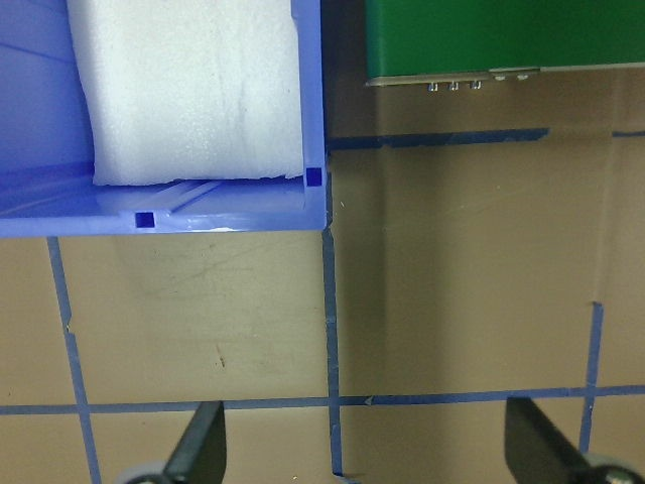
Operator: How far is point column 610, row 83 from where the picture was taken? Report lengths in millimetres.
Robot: Roughly 372mm from the viewpoint.
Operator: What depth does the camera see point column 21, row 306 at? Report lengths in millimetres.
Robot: Approximately 424mm.
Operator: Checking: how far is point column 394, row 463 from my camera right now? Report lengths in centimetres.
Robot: It's 46.0cm away.
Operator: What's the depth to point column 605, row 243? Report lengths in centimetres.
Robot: 40.4cm from the camera.
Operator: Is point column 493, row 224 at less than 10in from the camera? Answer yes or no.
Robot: No
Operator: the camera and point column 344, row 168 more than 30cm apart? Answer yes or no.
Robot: Yes
